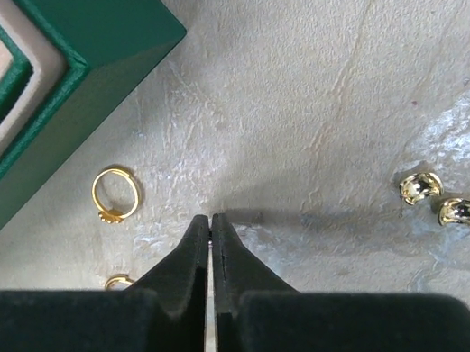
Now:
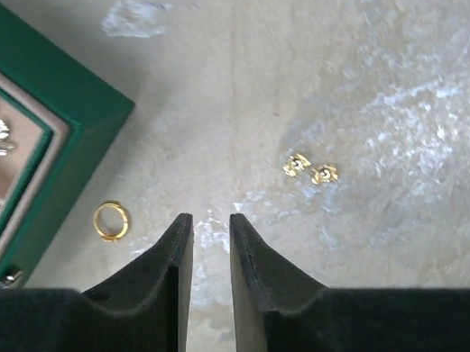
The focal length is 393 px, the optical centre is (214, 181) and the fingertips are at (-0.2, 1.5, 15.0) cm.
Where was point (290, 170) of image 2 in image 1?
[406, 194]
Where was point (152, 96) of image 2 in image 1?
[216, 25]
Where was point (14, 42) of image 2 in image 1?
out of view
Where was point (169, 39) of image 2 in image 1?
out of view
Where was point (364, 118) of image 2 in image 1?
out of view
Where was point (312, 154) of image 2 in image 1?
[449, 177]
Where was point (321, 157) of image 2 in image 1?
[462, 184]
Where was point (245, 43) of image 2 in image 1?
out of view
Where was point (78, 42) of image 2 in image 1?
out of view
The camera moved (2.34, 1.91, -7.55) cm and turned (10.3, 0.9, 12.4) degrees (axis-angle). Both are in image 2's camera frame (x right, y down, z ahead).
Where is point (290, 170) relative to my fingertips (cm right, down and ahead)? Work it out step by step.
In image 1: (406, 194)
Lens distortion: small
With the camera's turn undone = (406, 194) rotated by (-10.3, -0.9, -12.4) degrees = (407, 223)
Shift in x = 407 − 290 = 117 px
Pixels from centre = 407 − 214 = 193 px
Depth = (focal length × move right − pixels from centre × move ahead) ÷ shift = (393 × 2.34 − 193 × (-7.55)) ÷ 117 = (919.62 − (-1457.15)) ÷ 117 = 2376.77 ÷ 117 = 20.3 cm
Right of the camera = (x − centre x) × depth ÷ focal length = (290 − 214) × 20.3 ÷ 393 = 3.9 cm
Down from the camera = (y − centre y) × depth ÷ focal length = (170 − 181) × 20.3 ÷ 393 = -0.6 cm
From the fingertips = (right, down, depth) − fingertips = (3.9, -0.6, 20.3) − (-0.2, 1.5, 15.0) = (4.1, -2.1, 5.3) cm
Between the fingers? no
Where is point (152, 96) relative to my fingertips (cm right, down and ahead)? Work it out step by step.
In image 1: (216, 25)
Lens distortion: small
With the camera's turn undone = (216, 25) rotated by (-10.3, -0.9, -12.4) degrees = (185, 105)
Shift in x = 185 − 152 = 33 px
Pixels from centre = 185 − 214 = -29 px
Depth = (focal length × move right − pixels from centre × move ahead) ÷ shift = (393 × 2.34 − (-29) × (-7.55)) ÷ 33 = (919.62 − 218.95) ÷ 33 = 700.67 ÷ 33 = 21.2 cm
Right of the camera = (x − centre x) × depth ÷ focal length = (152 − 214) × 21.2 ÷ 393 = -3.3 cm
Down from the camera = (y − centre y) × depth ÷ focal length = (96 − 181) × 21.2 ÷ 393 = -4.6 cm
From the fingertips = (right, down, depth) − fingertips = (-3.3, -4.6, 21.2) − (-0.2, 1.5, 15.0) = (-3.1, -6.1, 6.2) cm
Between the fingers? no
